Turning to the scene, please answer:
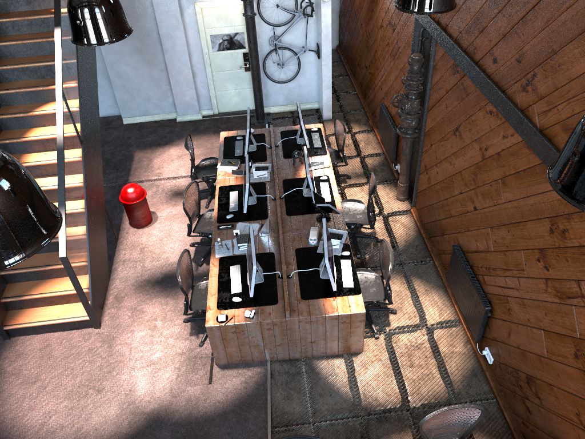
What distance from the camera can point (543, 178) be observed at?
414cm

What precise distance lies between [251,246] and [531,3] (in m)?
3.48

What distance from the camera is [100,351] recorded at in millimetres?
6169

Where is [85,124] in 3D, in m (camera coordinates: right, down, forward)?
(-2.78, -1.28, 6.83)

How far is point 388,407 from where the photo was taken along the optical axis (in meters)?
5.43

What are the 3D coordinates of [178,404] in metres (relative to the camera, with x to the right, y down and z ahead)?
(-1.25, 2.03, 5.58)

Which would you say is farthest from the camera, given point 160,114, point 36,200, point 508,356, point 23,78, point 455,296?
point 160,114

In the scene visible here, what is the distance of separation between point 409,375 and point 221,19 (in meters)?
7.13

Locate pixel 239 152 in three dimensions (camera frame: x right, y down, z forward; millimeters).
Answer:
(-836, -1053, 8013)

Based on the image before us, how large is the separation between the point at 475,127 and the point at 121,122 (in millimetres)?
7642

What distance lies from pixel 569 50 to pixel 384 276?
10.8 feet

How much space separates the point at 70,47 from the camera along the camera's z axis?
6.60m

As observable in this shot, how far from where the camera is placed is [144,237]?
775 cm

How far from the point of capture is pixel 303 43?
383 inches

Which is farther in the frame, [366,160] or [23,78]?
[366,160]

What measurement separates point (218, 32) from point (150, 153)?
2.62 m

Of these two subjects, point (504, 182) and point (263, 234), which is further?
point (263, 234)

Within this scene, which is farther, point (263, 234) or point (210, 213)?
point (210, 213)

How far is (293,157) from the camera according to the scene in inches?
301

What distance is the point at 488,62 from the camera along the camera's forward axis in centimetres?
486

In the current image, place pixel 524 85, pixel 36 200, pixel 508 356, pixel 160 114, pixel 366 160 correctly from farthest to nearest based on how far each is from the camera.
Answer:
pixel 160 114 → pixel 366 160 → pixel 508 356 → pixel 524 85 → pixel 36 200

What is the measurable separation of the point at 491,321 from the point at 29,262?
5.63 meters

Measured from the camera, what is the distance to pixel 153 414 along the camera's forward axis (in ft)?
18.0
